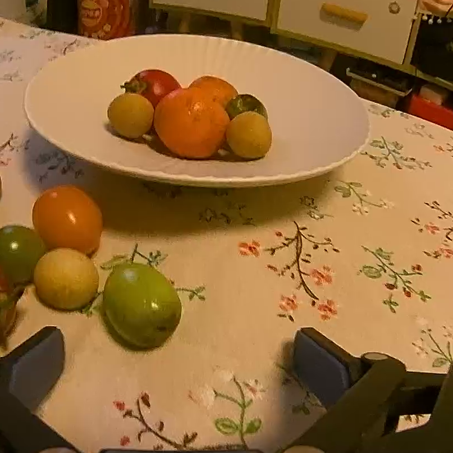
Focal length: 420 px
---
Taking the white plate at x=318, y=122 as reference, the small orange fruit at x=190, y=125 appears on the left side in the photo.
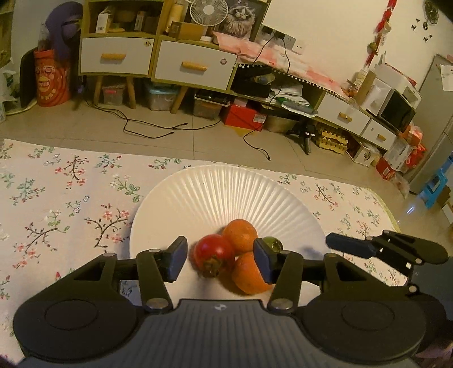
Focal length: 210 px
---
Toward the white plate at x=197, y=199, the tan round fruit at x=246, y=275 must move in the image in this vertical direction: up.
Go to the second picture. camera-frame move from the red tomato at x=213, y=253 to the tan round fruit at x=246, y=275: 29mm right, 20mm down and 2mm back
